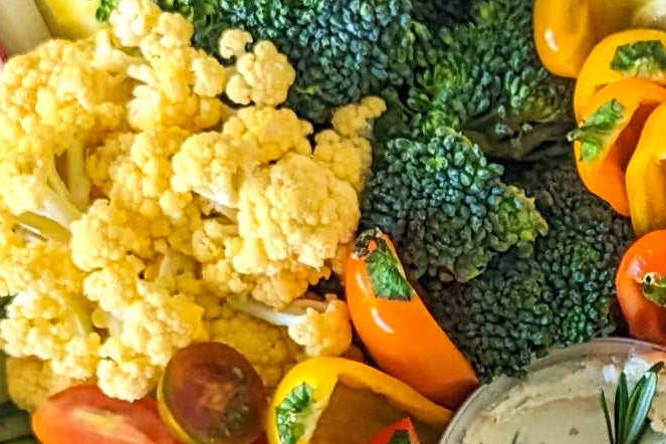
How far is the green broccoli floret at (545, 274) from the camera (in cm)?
53.3
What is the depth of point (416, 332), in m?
0.514
